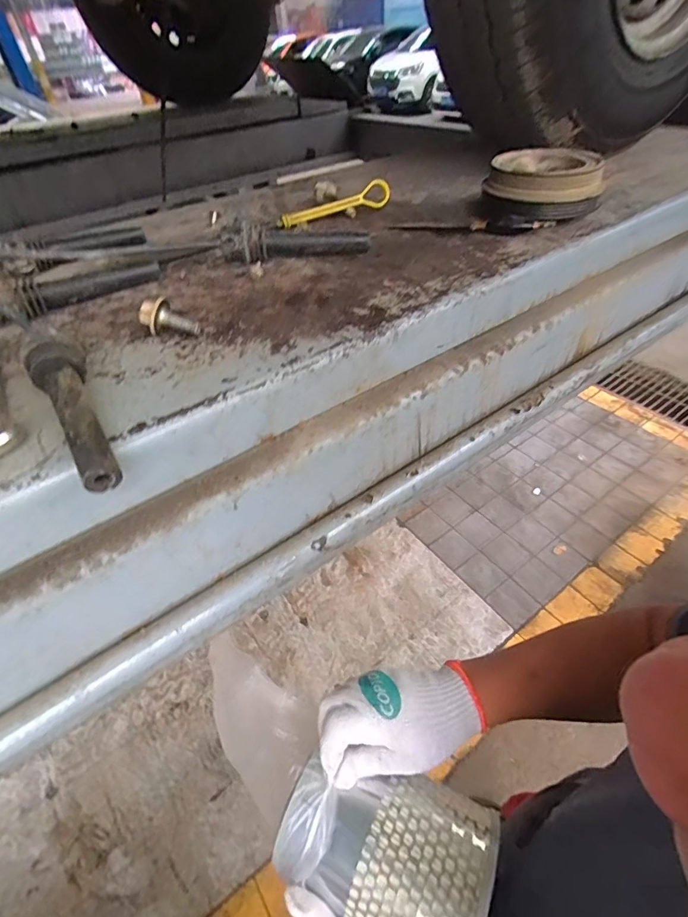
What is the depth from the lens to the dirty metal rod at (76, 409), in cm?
26.5
